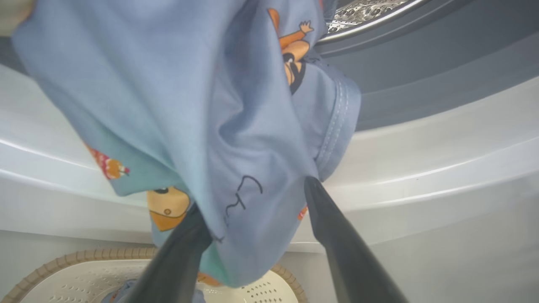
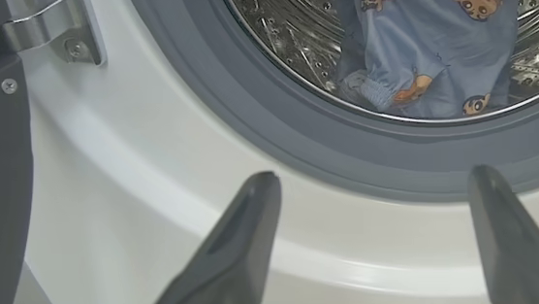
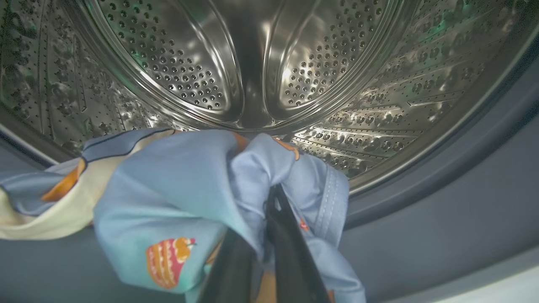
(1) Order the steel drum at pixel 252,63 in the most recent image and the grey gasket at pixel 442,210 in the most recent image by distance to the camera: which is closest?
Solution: the grey gasket
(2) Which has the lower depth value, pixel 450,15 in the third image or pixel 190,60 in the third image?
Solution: pixel 450,15 in the third image
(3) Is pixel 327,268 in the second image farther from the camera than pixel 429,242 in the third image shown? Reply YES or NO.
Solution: YES
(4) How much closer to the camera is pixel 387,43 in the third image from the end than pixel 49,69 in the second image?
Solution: 0.189 metres
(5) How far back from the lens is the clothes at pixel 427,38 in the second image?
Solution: 0.367 metres
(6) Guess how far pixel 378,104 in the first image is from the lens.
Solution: 0.109 metres
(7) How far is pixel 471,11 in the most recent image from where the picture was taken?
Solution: 0.232 metres
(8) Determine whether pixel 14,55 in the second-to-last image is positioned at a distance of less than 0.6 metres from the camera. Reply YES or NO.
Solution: YES
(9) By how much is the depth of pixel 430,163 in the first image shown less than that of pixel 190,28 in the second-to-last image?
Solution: 0.131 metres
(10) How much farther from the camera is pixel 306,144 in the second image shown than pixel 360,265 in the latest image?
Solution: 0.180 metres
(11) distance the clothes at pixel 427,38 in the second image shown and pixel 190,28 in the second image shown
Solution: 0.192 metres
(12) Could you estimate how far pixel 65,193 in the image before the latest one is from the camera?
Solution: 0.365 metres
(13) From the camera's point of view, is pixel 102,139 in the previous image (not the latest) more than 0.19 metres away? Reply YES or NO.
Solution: YES
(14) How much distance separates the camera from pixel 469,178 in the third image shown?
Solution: 0.123 metres
